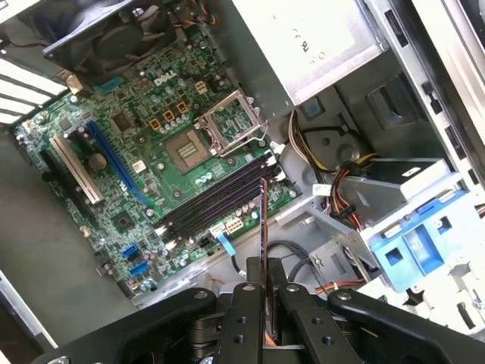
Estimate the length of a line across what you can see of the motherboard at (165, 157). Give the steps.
Actual size ≈ 24.5 cm
Edge pixels: (72, 216), (251, 105)
Size in pixels = √((251 − 72)² + (216 − 105)²) = 211 px
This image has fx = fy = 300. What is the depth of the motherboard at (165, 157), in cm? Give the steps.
Depth = focal length × actual size ÷ size in pixels = 300 × 24.5 ÷ 211 = 34.8 cm
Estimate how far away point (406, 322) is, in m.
0.090
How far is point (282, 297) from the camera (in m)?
0.112
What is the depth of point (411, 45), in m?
0.206
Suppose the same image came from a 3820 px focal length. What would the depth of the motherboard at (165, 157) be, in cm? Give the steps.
Depth = focal length × actual size ÷ size in pixels = 3820 × 24.5 ÷ 211 = 443.6 cm
